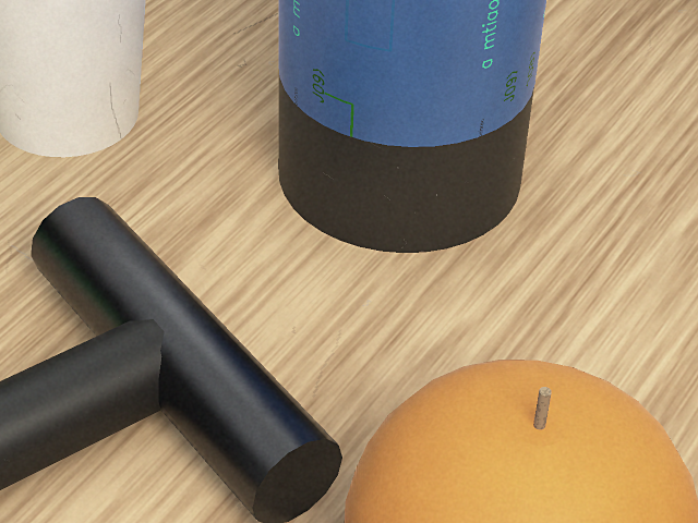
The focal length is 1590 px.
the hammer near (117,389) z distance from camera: 39.9 centimetres
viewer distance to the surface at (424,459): 32.7 centimetres
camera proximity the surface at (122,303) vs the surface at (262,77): the surface at (122,303)
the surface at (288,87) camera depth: 45.9 centimetres
